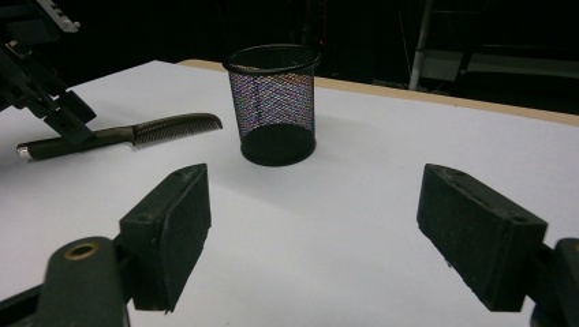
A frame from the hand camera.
### Hey, how wide's the cup located at [284, 132] in metres?
~0.075 m

### What is the maximum extent of the cup located at [284, 132] in metres?
~0.126 m

### nearer the camera? the comb located at [190, 124] or the cup located at [284, 132]
The cup

